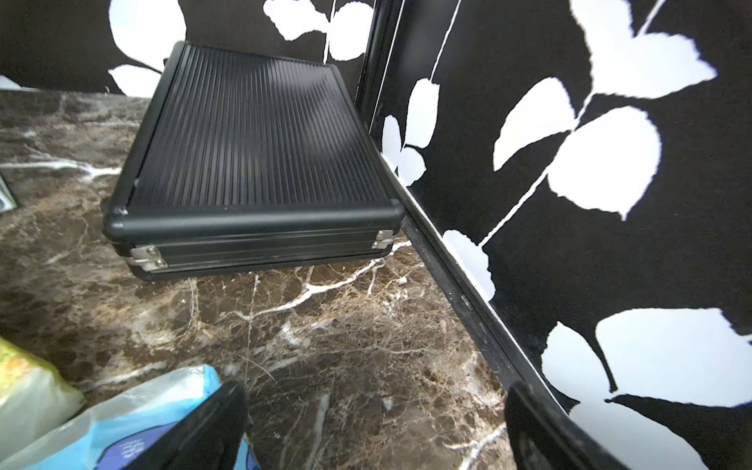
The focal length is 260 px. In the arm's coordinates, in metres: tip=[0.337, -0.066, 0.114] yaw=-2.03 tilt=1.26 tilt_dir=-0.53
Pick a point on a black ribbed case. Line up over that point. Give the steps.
Black ribbed case: pixel (252, 142)
Spot straight below the gripper: (333, 447)
Offset right in the picture ~ -0.105 m
Offset up in the picture ~ 0.189 m
Picture right, in the arm's axes = (cos(yaw), sin(yaw)) = (cos(-2.03), sin(-2.03)) = (-0.443, -0.896)
Picture up, in the arm's axes = (-sin(yaw), cos(yaw)) = (0.896, -0.443)
Move = offset right * picture right + offset up * picture up = -0.105 * (-0.443, -0.896) + 0.189 * (0.896, -0.443) = (0.216, 0.010) m
Goal = tip + move = (0.337, -0.066) + (0.216, 0.010) = (0.553, -0.056) m
Length of the move = sqrt(0.216**2 + 0.010**2) = 0.216 m
Lined up before moving (within 0.02 m)? 0.216 >= 0.02, so no
